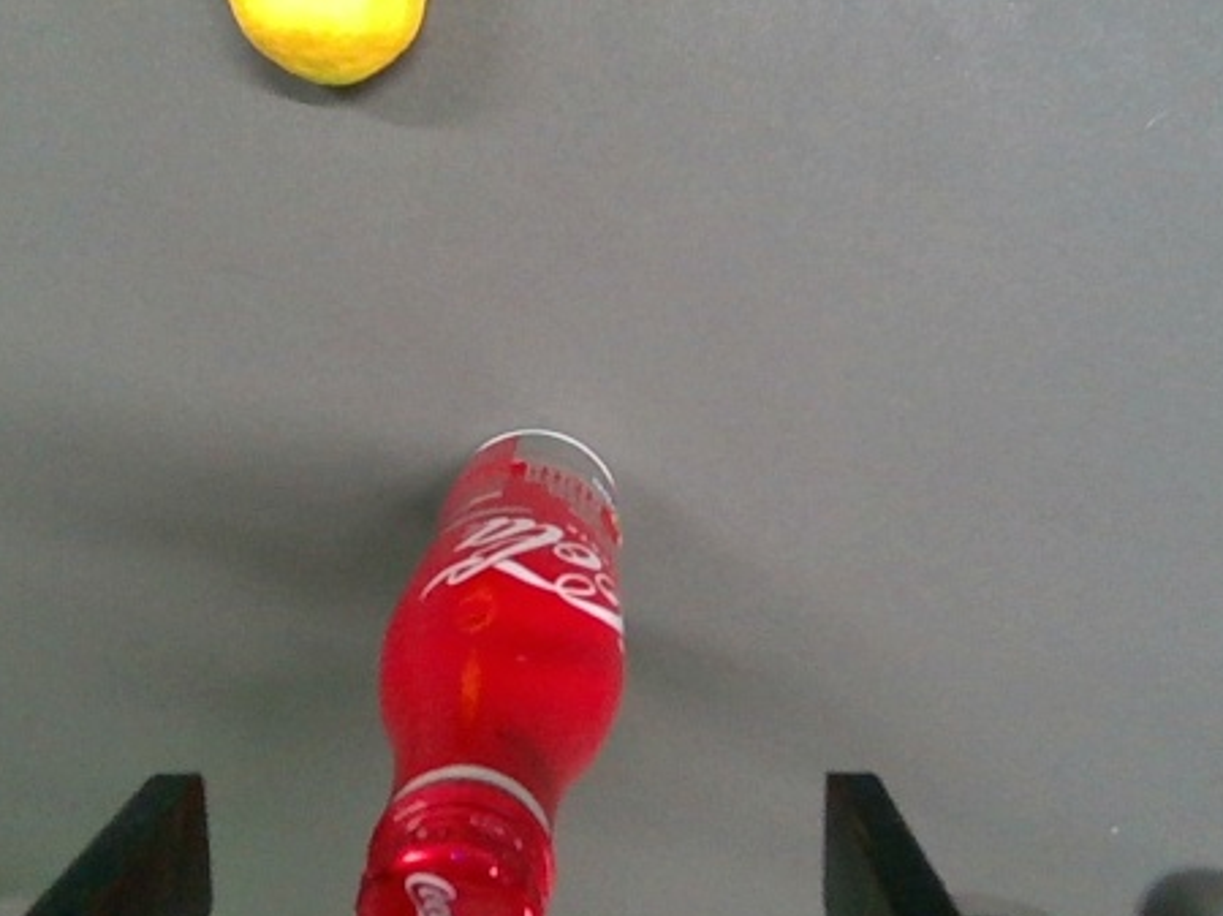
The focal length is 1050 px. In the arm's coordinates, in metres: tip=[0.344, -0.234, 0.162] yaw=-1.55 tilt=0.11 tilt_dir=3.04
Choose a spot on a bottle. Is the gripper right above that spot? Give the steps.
Bottle: at (506, 629)
Spot straight below the gripper: (503, 793)
Error right in the image ≈ -0.002 m
Error up in the image ≈ 0.011 m
Image right, in the arm's axes = (cos(yaw), sin(yaw)) = (cos(-1.55), sin(-1.55)) = (0.021, -1.000)
Image up, in the arm's axes = (-sin(yaw), cos(yaw)) = (1.000, 0.021)
Move = error right × image right + error up × image up = -0.002 × (0.021, -1.000) + 0.011 × (1.000, 0.021) = (0.011, 0.002) m
Target = tip + move = (0.344, -0.234) + (0.011, 0.002) = (0.355, -0.232) m
Length of the move = √(0.011² + 0.002²) = 0.011 m
Lined up (within 0.02 m)? 0.011 < 0.02, so yes
